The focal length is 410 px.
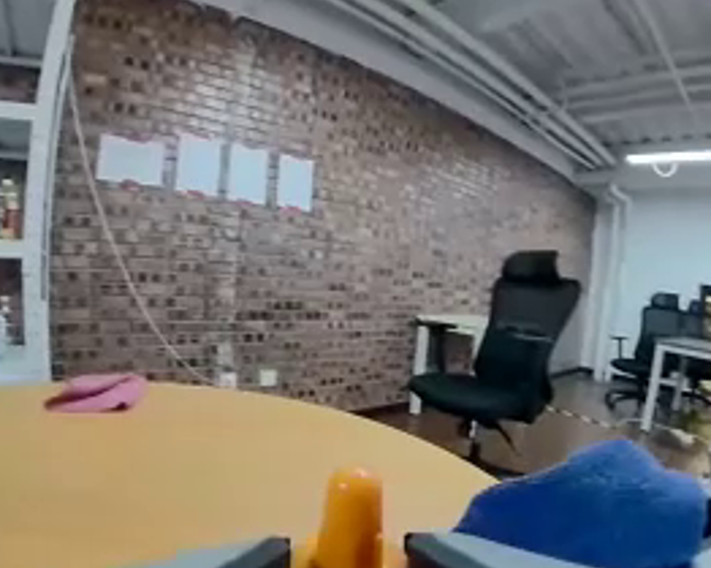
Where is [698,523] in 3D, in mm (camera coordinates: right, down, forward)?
(112, 73, 95)

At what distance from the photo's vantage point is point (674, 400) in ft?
10.424

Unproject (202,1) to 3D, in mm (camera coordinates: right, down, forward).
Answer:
(-798, -1530, 1937)

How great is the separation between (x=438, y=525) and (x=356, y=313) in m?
2.360

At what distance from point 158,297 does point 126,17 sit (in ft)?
4.619

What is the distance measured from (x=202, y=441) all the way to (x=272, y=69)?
2269 millimetres

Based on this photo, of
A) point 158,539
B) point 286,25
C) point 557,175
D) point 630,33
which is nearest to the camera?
point 158,539

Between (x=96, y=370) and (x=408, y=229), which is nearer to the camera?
(x=96, y=370)

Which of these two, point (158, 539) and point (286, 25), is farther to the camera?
point (286, 25)

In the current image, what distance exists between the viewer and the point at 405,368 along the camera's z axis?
3.054 m

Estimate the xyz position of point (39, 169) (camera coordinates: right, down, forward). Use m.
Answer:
(-0.952, -0.375, 1.061)

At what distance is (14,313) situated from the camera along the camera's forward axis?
150.3cm

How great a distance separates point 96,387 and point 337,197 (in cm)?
211.2

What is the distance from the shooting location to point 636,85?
3.060 metres

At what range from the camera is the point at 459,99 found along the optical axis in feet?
10.723

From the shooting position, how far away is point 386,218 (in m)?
2.837

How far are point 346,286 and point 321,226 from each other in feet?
1.372

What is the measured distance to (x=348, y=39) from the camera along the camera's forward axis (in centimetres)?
254.2

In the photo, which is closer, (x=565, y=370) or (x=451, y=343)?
(x=451, y=343)

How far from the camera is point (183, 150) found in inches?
76.50

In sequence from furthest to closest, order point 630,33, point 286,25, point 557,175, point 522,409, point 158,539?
point 557,175
point 630,33
point 286,25
point 522,409
point 158,539

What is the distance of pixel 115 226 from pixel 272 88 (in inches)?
45.62

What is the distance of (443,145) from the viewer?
3184 mm
